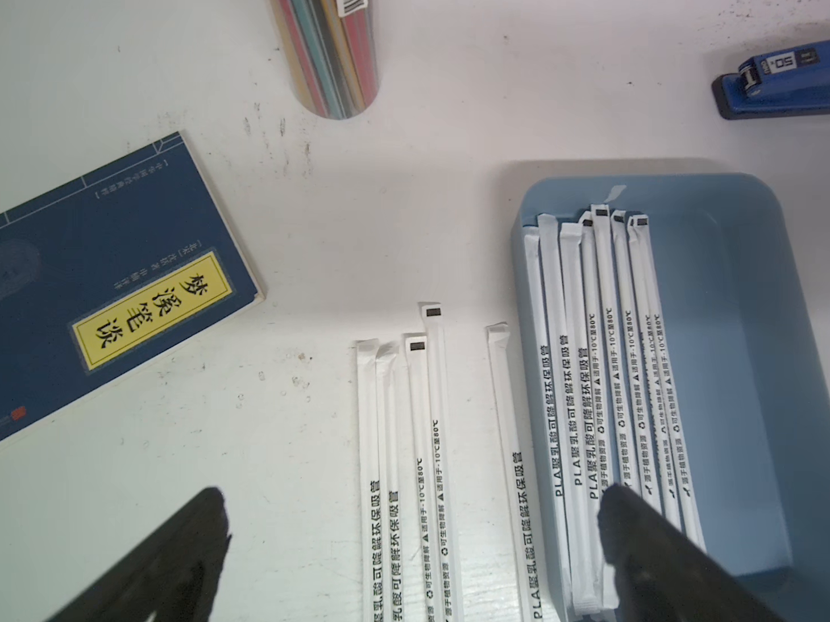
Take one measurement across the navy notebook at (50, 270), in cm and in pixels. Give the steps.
Actual span ≈ 12.9 cm
Endpoints: (17, 206), (108, 382)
Apparent span = √((108 − 17)² + (382 − 206)²) = 198 px
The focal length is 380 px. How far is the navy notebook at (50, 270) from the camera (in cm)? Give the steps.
Depth = focal length × actual span ÷ apparent span = 380 × 12.9 ÷ 198 = 24.8 cm
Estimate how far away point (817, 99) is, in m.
0.317
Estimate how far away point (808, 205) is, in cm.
30.9
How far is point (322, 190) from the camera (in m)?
0.276
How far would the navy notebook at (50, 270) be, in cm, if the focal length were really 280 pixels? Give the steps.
Depth = focal length × actual span ÷ apparent span = 280 × 12.9 ÷ 198 = 18.2 cm
